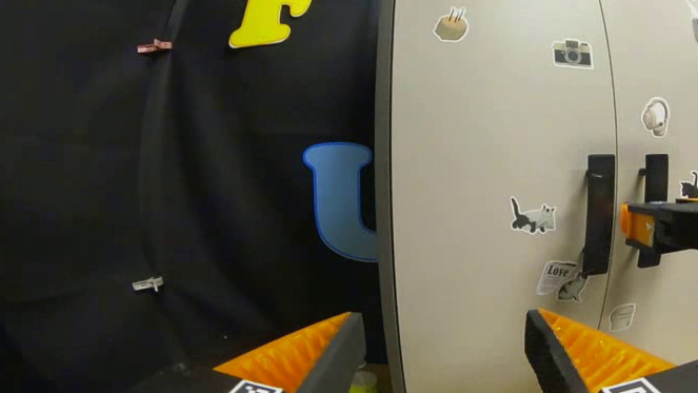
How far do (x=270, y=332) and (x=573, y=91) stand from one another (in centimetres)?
99.0

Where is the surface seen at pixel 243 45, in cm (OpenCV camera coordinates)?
(-29.9, -42.0, 76.9)

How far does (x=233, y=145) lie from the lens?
81.9cm

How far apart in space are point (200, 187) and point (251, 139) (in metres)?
0.21

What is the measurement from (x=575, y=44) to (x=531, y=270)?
0.987 ft

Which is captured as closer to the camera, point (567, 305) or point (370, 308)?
point (567, 305)

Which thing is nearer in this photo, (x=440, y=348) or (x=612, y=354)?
(x=612, y=354)

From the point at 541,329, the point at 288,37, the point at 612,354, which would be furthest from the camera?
the point at 288,37

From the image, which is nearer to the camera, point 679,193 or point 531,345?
point 531,345

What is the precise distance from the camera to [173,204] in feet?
2.81

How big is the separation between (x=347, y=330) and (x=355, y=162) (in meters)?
0.65

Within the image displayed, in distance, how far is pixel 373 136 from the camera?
74.5cm

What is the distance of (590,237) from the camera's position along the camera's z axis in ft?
0.90

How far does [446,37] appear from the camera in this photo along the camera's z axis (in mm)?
317

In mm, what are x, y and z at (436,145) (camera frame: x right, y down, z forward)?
(90, -60, 338)

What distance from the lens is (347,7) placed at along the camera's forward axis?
711mm

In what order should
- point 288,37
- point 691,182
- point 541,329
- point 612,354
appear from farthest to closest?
1. point 288,37
2. point 691,182
3. point 541,329
4. point 612,354

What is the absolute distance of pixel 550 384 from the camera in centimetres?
9.0

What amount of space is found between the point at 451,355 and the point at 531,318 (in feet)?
1.00

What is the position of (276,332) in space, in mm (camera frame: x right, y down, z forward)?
(-236, 450, 912)

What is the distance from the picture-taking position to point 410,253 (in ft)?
1.20

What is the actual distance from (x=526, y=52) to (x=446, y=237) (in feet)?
0.82

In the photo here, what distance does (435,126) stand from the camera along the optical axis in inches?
13.21
